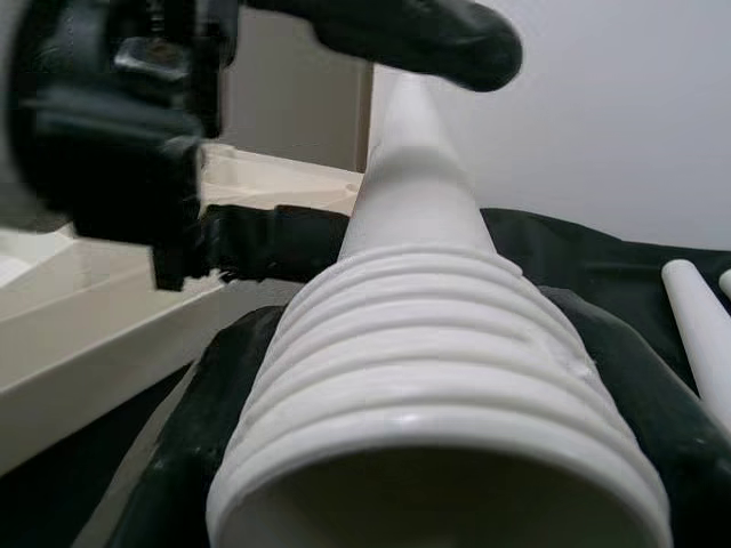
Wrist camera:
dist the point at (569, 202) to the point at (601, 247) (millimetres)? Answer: 97
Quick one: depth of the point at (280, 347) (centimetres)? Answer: 6.2
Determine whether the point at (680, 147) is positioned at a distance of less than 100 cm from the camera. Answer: yes
